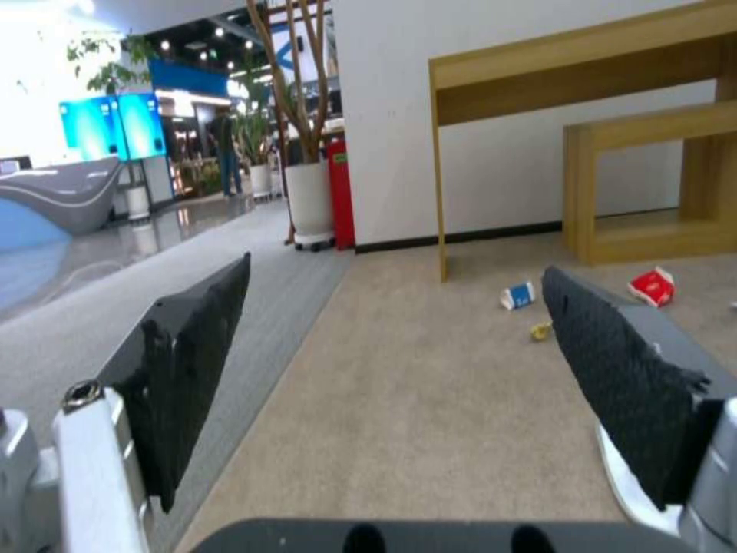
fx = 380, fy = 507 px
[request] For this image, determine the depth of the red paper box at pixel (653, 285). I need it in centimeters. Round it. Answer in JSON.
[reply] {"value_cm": 119}
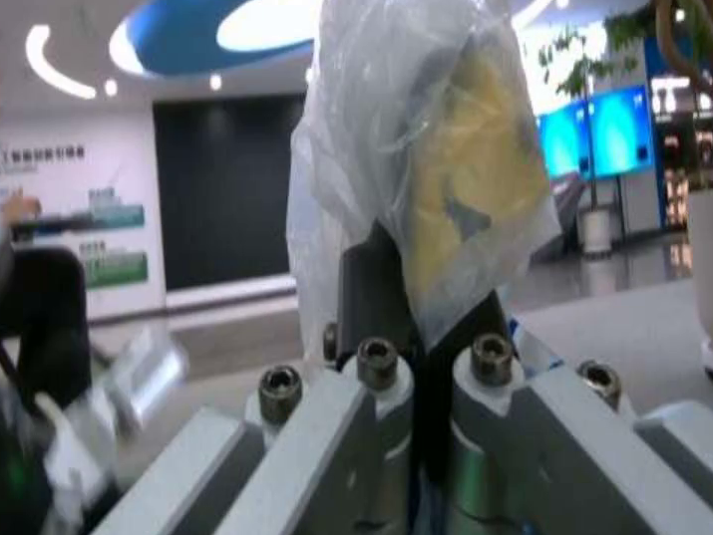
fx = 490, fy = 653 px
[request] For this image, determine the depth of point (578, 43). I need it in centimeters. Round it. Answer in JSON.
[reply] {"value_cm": 573}
